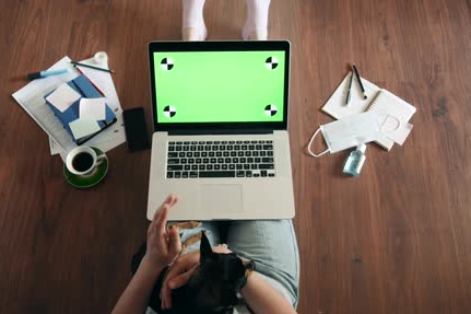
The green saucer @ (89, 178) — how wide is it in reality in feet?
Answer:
0.4 feet
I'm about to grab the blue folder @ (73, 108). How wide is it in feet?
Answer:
0.5 feet
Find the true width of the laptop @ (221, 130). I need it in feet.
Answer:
1.1 feet
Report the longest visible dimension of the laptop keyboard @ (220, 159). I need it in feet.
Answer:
0.9 feet
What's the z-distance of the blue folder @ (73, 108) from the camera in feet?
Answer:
4.6 feet
